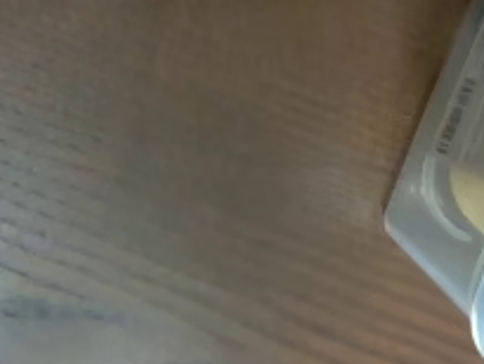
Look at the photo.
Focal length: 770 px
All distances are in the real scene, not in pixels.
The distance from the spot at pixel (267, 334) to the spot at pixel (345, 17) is 4.8 inches.
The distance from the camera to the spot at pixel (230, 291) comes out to 11.7 inches.
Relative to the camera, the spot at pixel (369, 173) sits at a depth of 11.8 inches.
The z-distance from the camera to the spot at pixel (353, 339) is 12.4 inches.
